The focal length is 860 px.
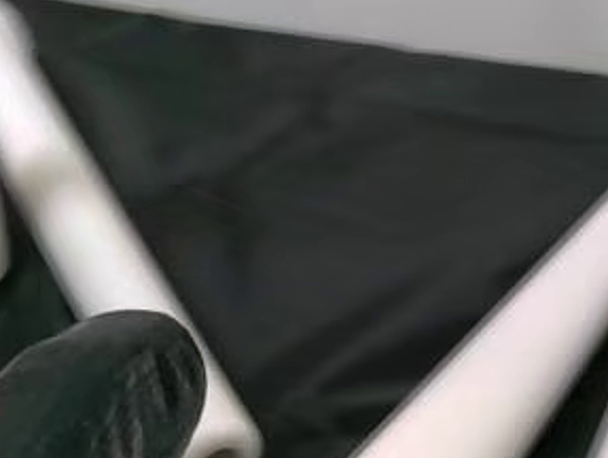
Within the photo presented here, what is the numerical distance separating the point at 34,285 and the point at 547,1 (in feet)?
1.13

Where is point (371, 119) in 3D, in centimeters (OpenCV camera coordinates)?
(3.9, -6.2, 49.1)

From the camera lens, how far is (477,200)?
406 millimetres

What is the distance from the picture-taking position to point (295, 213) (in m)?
0.40

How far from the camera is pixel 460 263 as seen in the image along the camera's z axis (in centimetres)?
35.8

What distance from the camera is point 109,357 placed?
84 mm

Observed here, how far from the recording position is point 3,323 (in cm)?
34.0

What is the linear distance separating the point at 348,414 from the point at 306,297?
7.2 centimetres

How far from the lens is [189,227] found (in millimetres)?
394

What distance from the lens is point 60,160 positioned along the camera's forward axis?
39.4 centimetres

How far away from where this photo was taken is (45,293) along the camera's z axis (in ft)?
1.17

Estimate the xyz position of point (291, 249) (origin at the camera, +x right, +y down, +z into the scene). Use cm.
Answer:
(-0.5, 0.9, 37.4)

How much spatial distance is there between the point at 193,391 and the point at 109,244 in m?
0.25

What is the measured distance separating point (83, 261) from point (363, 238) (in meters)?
0.12

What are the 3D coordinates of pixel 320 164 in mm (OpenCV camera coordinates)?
(9, -33, 447)

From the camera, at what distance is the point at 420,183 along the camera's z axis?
1.393 feet
